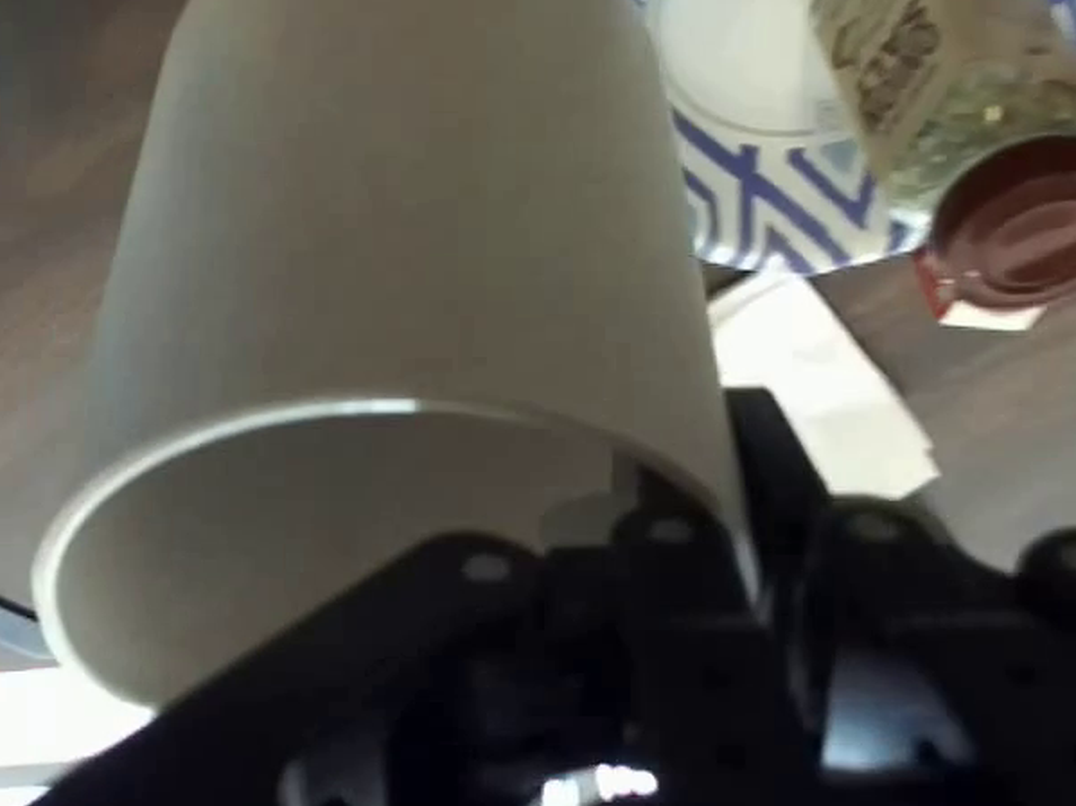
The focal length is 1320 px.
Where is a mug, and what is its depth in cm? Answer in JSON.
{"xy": [405, 176], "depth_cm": 14.9}
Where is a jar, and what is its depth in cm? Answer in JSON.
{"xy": [952, 67], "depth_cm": 30.0}
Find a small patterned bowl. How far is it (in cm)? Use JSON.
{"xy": [744, 176], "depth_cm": 39.0}
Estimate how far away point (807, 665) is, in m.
0.13
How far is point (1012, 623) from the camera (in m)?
0.10
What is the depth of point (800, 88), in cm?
38.6
